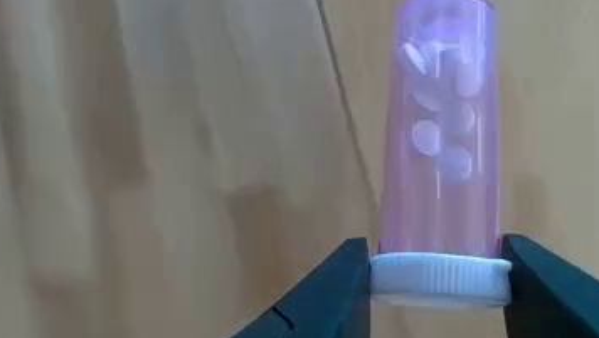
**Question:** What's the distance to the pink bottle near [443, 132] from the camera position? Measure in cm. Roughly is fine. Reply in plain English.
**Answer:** Somewhere near 11 cm.

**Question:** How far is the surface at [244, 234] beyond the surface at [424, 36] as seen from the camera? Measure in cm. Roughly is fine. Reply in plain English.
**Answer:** Around 26 cm deeper.

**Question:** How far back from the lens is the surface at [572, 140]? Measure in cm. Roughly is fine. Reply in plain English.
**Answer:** Depth: 25 cm.

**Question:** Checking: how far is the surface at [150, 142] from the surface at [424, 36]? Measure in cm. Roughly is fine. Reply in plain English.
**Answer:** It's about 30 cm.

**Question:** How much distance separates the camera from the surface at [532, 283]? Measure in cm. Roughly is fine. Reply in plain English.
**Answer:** 8 cm.

